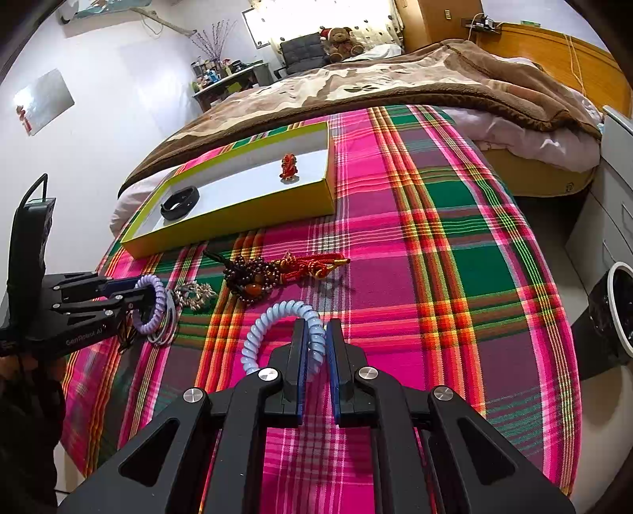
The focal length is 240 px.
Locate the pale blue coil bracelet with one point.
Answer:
(277, 316)

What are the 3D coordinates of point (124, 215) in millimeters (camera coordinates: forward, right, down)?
(647, -667, -176)

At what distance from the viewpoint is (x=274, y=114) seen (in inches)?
20.09

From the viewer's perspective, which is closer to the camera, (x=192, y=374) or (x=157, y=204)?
(x=192, y=374)

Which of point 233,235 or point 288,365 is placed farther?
point 233,235

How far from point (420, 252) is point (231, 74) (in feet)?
9.27

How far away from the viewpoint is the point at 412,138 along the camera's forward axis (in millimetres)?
244

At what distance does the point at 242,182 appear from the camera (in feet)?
0.93

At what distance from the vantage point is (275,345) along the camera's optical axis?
0.459 ft

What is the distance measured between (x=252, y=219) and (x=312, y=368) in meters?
0.14

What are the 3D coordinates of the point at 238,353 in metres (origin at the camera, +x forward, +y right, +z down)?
(0.142, -0.048, 0.056)

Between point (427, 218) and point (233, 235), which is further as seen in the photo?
point (233, 235)

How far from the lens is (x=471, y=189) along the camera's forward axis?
16.9 cm

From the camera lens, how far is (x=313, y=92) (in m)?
0.84

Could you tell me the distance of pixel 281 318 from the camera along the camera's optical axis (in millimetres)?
150

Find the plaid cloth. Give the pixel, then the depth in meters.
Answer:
[435,277], 0.136 meters

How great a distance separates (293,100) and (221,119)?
0.31 metres

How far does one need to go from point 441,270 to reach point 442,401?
0.10 metres

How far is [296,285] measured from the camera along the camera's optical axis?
164 millimetres
